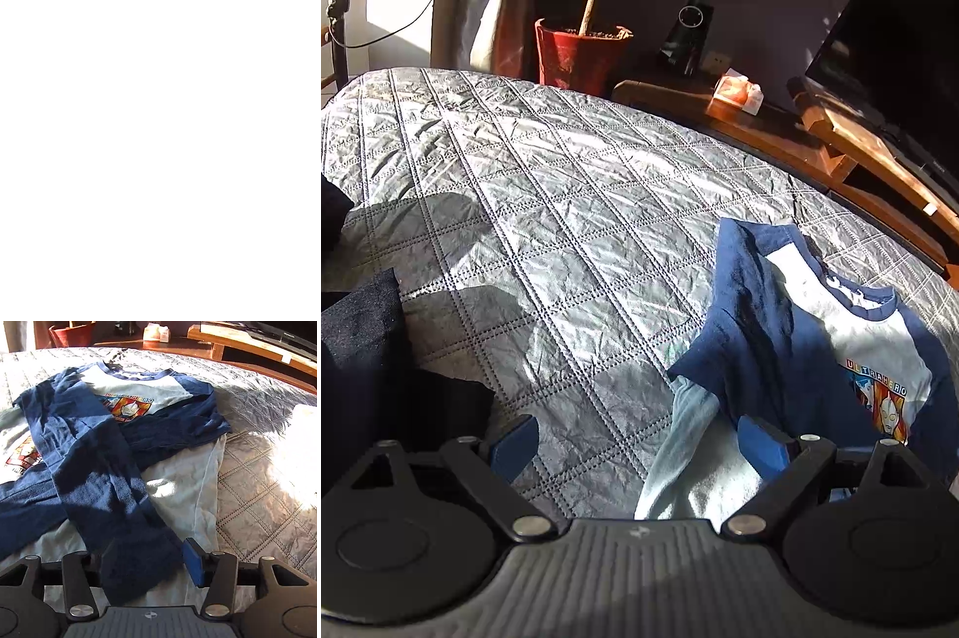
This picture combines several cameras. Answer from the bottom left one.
How far off is the spot at [158, 423] from the blue sleeve seen at [102, 474], in inches? ~5.0 in.
I'd like the distance from the camera to the blue sleeve seen at [102, 474]. Answer in inches. ~10.3 in.
Work out which of the spot at [132, 566] and the spot at [158, 423] is closer to the camera. The spot at [132, 566].
What depth does the camera see the spot at [142, 324] at, in inches? ~43.6 in.
distance camera the spot at [83, 586]
Answer in inches. ~2.6 in.
The spot at [265, 524] from the spot at [142, 324], distance, in inches? ~51.2 in.
Estimate the camera's range to the spot at [306, 412]. Answer in inches. ~11.4 in.
Depth estimate for the spot at [265, 524], please. Answer in inches. ~9.8 in.
